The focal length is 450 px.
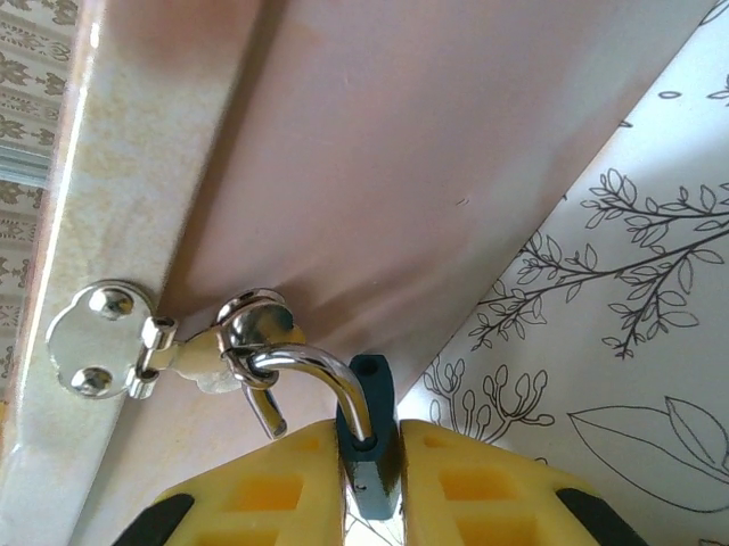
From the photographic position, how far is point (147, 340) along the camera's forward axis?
0.242 ft

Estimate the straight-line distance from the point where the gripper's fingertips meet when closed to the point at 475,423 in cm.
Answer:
2.6

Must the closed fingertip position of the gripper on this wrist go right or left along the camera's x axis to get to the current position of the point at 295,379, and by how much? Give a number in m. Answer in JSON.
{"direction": "left", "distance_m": 0.018}

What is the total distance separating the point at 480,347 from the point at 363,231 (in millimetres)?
43

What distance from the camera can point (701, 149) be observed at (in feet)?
0.245

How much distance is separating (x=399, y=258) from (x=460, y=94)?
0.033 metres

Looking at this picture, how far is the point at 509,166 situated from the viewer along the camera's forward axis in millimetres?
86

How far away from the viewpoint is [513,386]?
97mm

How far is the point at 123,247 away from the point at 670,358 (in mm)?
89

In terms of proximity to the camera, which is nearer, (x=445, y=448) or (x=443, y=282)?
(x=445, y=448)

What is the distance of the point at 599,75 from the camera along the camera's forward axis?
3.10 inches

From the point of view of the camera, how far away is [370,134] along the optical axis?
0.072m

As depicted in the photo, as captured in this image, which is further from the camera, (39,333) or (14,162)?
(14,162)

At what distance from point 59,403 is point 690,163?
0.391 feet

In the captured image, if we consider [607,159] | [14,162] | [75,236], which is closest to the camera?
[75,236]

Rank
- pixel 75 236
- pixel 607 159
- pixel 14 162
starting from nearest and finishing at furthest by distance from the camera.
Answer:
pixel 75 236 < pixel 607 159 < pixel 14 162

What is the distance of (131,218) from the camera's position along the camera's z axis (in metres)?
0.064

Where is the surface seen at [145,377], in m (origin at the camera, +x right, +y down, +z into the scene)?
(-0.039, 0.018, 0.078)

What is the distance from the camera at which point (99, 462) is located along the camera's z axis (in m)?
0.095

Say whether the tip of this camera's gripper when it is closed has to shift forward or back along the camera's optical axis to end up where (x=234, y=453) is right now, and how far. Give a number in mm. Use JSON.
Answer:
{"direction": "forward", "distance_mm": 18}

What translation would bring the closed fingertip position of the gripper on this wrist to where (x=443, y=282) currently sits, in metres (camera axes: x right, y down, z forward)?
(0.016, -0.033, 0.006)

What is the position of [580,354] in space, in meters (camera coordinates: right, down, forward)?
(0.041, 0.016, 0.086)

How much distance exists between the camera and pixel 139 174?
0.061 meters

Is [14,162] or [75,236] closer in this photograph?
[75,236]

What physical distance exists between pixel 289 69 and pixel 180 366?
5.5 centimetres

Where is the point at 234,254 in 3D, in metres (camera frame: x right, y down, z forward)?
(-0.023, -0.003, 0.076)

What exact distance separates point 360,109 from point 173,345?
51 millimetres
